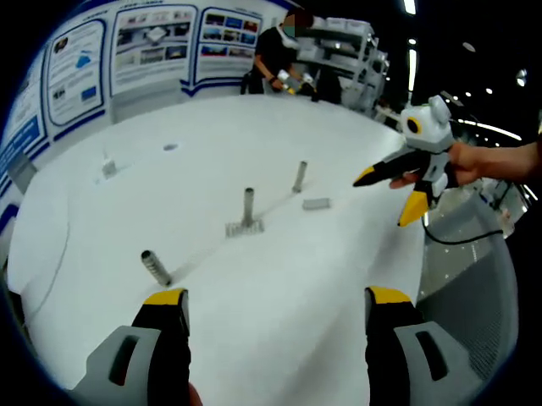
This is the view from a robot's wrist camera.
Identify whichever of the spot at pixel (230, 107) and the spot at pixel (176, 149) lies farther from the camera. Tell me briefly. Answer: Looks like the spot at pixel (230, 107).
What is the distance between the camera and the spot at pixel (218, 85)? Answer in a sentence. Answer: I'd say 75.2 in.
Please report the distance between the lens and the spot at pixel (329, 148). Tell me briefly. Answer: 20.0 in, roughly.
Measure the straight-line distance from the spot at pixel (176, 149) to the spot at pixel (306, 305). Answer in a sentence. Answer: The distance is about 16.9 in.
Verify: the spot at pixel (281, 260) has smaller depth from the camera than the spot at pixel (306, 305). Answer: no
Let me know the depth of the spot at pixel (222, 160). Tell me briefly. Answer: Roughly 14.3 in from the viewpoint.
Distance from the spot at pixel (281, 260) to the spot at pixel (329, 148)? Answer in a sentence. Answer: It's about 16.3 in.
